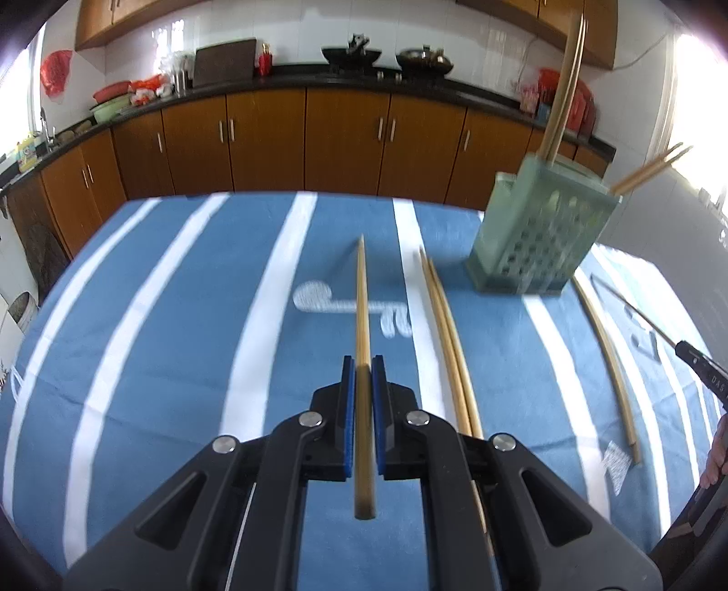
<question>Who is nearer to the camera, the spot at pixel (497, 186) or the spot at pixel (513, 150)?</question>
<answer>The spot at pixel (497, 186)</answer>
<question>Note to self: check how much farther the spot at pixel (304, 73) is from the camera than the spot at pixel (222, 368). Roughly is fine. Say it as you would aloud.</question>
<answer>One hundred five centimetres</answer>
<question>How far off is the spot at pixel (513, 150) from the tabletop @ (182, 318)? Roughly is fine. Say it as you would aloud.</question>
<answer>One hundred sixty-three centimetres</answer>
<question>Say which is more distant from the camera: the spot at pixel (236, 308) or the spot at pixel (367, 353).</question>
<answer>The spot at pixel (236, 308)</answer>
